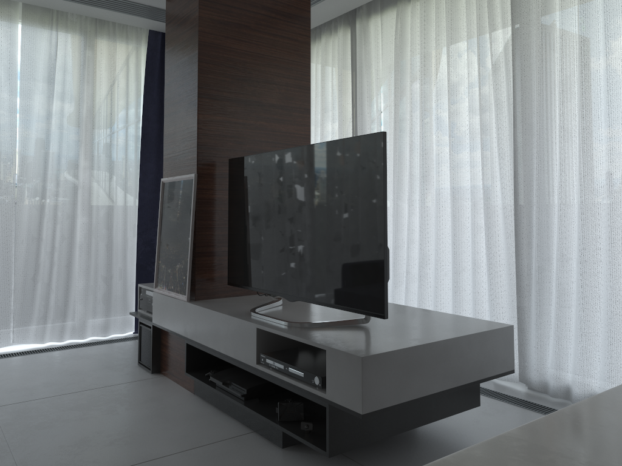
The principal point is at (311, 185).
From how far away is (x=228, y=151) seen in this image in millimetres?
3118

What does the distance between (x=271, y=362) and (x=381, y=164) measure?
0.94 m

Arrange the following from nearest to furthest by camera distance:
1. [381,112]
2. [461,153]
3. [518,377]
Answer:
[518,377]
[461,153]
[381,112]

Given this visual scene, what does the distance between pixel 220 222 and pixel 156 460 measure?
1.29 meters

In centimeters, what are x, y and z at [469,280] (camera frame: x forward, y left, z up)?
(334, -99, -60)

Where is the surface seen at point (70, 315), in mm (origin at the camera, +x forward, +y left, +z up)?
(4133, 1855, -1008)

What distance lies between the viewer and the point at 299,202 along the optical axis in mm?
2445

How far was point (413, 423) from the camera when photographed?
2159mm

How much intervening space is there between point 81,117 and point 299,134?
1903 mm

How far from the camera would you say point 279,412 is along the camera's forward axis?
2.20m

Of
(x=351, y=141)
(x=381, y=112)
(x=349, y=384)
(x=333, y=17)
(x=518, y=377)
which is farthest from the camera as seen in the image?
(x=333, y=17)

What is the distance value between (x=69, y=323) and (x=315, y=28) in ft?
10.3

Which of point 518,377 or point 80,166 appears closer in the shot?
point 518,377

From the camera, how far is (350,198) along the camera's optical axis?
2.17 meters

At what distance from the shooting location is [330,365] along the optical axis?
6.25ft

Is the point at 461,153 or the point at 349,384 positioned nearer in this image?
the point at 349,384

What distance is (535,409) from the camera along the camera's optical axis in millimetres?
2684

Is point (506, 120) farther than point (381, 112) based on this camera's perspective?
No

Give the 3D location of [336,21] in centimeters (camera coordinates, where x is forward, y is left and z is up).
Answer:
(448, -22, 137)

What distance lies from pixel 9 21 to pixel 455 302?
3.73 metres

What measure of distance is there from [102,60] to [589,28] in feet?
11.7

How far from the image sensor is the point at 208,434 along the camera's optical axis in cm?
238

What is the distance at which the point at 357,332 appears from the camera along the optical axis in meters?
2.16
